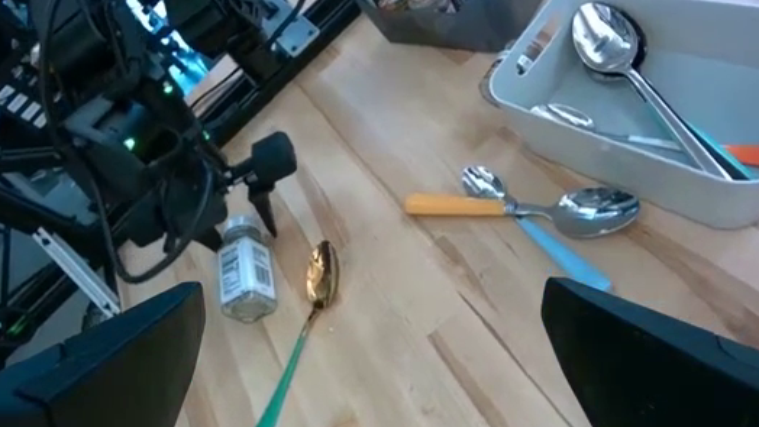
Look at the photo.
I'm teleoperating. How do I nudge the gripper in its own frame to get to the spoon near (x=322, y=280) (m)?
0.030 meters to the left, then 0.149 meters down, then 0.304 meters forward
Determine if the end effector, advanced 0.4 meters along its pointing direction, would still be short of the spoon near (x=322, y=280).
no
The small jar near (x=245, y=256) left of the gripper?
yes
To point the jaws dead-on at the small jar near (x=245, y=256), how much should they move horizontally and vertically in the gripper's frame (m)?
0.111 meters to the left, then 0.146 meters down
